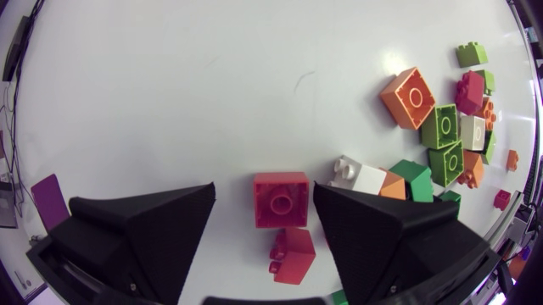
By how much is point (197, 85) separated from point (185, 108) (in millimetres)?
19

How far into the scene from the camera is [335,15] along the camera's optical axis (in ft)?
0.38

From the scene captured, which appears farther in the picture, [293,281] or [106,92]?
[106,92]

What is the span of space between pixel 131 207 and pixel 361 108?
0.458 ft

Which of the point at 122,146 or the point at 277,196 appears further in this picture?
the point at 122,146

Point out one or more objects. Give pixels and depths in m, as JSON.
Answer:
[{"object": "red brick", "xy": [280, 201], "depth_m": 0.113}]

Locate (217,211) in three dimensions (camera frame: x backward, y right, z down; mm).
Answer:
(-134, -34, 55)

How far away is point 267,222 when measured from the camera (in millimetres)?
112

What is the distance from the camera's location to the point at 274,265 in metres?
0.11

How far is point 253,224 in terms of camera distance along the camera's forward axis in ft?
0.44

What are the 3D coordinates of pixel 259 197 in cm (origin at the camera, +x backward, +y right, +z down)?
(-11.6, -0.3, 3.7)

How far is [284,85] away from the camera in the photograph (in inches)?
4.83

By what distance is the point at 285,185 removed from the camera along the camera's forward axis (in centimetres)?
11.3

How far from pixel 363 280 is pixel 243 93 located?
0.12 meters

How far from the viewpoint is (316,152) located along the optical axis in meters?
0.13

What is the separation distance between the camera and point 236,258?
5.45 inches

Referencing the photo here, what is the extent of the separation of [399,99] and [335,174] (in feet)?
0.22
